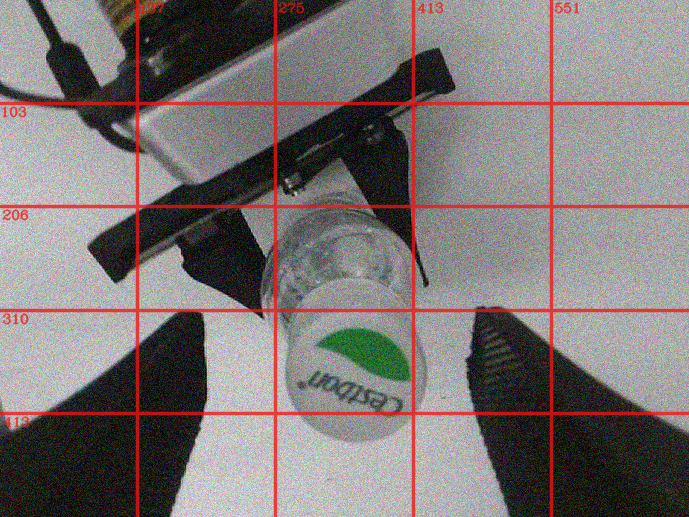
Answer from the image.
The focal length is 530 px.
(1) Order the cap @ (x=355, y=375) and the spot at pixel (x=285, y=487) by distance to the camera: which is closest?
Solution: the cap @ (x=355, y=375)
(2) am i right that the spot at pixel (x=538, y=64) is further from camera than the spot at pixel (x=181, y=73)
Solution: yes
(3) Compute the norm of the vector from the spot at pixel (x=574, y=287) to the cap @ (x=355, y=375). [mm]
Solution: 216 millimetres
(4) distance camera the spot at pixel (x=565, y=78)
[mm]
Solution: 274 millimetres
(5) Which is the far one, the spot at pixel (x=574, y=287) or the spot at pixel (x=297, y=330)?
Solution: the spot at pixel (x=574, y=287)
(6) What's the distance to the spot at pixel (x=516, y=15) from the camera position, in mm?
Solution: 270 millimetres
